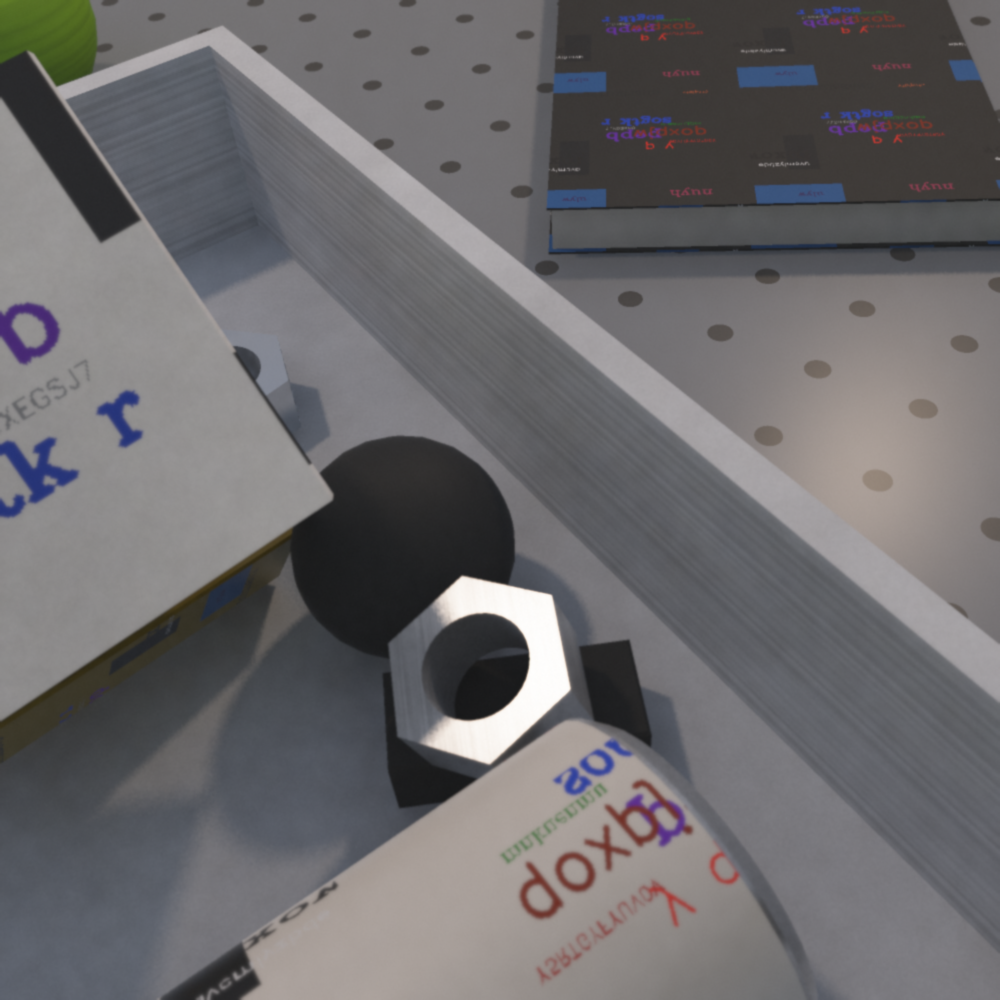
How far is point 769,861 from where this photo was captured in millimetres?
254

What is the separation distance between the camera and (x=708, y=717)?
27.9 centimetres

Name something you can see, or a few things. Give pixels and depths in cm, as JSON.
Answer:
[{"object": "nut", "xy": [457, 647], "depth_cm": 25.5}]

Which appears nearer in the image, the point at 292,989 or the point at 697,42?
the point at 292,989

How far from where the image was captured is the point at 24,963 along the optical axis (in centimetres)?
25.0

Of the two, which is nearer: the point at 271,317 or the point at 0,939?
the point at 0,939

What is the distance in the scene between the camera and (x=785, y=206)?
39.1 centimetres

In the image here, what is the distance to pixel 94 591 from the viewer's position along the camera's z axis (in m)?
0.200

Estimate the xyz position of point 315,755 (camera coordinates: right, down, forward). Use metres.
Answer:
(-0.046, 0.064, 0.279)

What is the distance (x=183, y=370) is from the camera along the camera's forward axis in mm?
206

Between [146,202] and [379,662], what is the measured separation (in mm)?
203

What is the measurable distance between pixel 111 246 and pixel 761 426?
21.0cm

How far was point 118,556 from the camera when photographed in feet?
0.661

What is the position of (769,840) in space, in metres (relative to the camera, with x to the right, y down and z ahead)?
(0.062, 0.078, 0.257)

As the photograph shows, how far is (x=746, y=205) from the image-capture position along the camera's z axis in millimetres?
390

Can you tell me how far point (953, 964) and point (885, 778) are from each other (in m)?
0.041

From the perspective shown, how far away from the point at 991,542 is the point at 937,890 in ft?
0.351

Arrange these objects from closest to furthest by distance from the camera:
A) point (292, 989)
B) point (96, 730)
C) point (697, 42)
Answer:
point (292, 989) → point (96, 730) → point (697, 42)
